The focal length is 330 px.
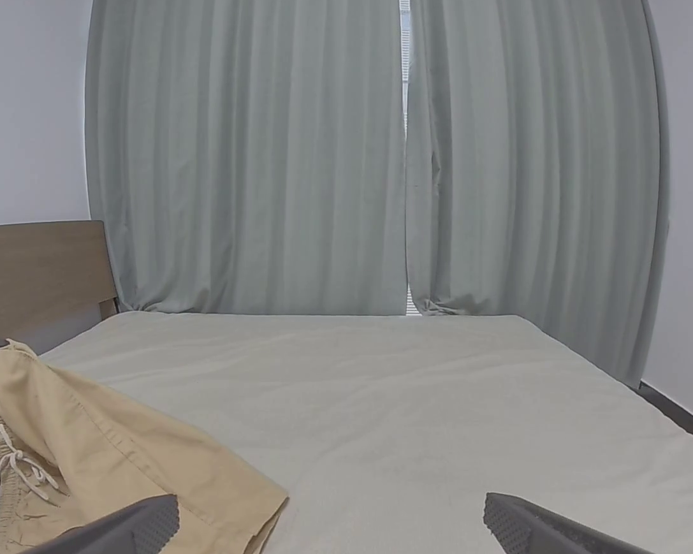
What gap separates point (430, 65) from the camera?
1.28 metres

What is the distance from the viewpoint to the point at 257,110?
1.33 meters

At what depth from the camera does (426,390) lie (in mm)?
733

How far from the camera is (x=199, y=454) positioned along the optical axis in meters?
0.39

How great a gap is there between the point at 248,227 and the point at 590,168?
5.081ft

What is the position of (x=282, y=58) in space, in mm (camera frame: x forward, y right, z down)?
(1303, -263, -948)

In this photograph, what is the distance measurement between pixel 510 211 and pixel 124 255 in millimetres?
1809

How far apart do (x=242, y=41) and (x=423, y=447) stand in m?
1.67

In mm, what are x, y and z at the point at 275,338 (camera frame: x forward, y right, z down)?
(1103, -244, 208)

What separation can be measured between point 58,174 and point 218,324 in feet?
3.43

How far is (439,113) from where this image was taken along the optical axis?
1311mm

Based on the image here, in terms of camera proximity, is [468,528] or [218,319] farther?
[218,319]

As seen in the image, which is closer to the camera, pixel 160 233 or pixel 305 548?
pixel 305 548

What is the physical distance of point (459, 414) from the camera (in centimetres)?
62.4

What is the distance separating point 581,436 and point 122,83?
2126 mm

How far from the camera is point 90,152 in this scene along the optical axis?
1.33 m

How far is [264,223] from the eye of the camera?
142.6 cm

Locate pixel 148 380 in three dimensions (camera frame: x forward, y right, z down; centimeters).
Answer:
(74.5, -51.9, 25.7)

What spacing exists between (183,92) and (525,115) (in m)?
1.50

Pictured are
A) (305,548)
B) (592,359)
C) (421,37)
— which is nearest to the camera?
(305,548)

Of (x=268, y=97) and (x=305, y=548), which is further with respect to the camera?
(x=268, y=97)

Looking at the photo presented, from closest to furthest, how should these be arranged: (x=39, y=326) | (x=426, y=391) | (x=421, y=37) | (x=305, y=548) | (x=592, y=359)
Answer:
(x=305, y=548) < (x=426, y=391) < (x=39, y=326) < (x=421, y=37) < (x=592, y=359)

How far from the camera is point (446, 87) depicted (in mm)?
1276
